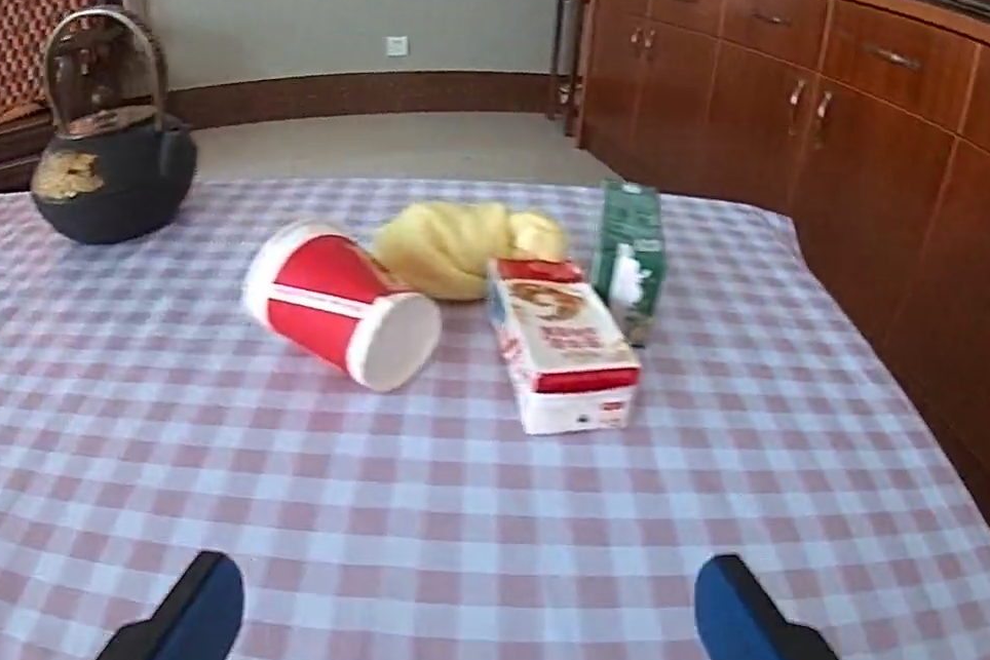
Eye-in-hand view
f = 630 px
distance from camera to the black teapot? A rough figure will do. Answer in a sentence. Relative to the camera, the black teapot sits at a depth of 0.40 m.
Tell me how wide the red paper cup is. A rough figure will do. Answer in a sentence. The red paper cup is approximately 0.05 m in width.
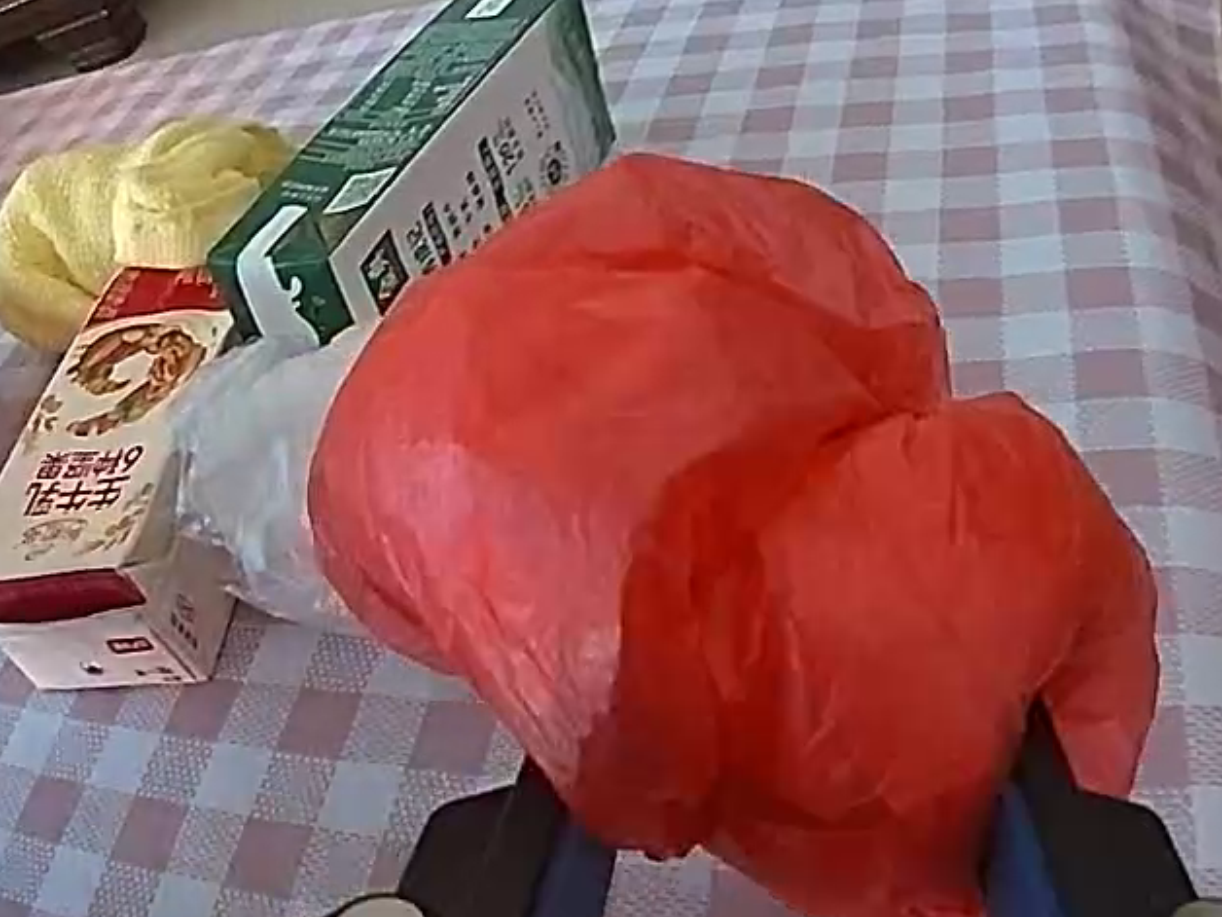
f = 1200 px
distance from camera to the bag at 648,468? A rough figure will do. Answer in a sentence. Relative to the camera, the bag at 648,468 sits at a depth of 0.09 m.
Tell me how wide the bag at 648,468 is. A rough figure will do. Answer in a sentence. The bag at 648,468 is approximately 0.07 m in width.
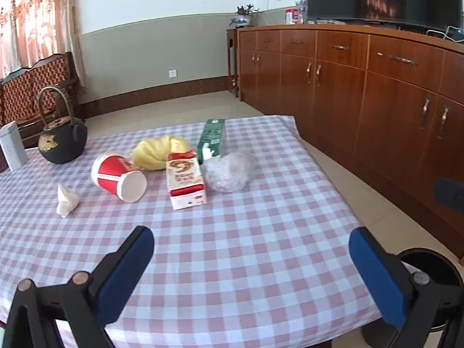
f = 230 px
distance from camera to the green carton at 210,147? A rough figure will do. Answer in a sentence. Relative to the camera, the green carton at 210,147 sits at a depth of 0.37 m.
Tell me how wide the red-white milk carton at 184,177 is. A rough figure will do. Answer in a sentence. The red-white milk carton at 184,177 is approximately 0.05 m in width.
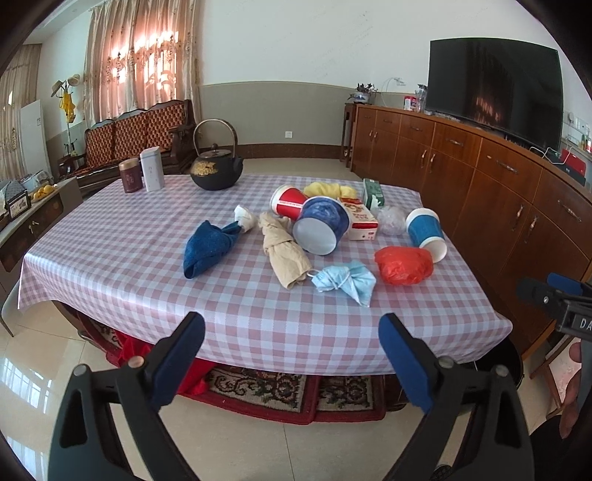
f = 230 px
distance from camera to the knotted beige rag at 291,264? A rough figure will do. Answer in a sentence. Relative to the camera, the knotted beige rag at 291,264 sits at a depth of 0.30 m.
